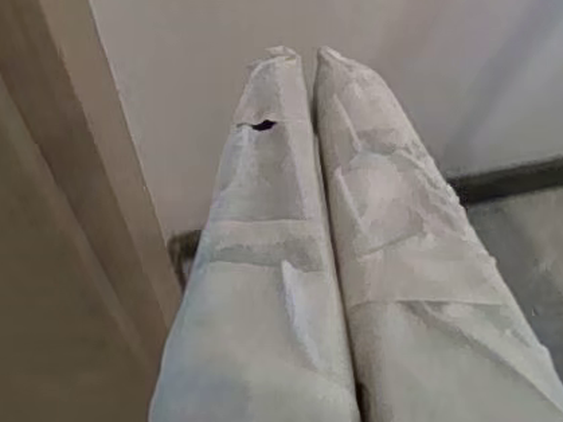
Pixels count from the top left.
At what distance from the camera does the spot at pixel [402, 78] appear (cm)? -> Maybe 57.8 centimeters.
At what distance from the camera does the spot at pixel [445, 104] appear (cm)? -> Maybe 63.3 centimeters.
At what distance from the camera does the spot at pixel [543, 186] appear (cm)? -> Maybe 81.8 centimeters.
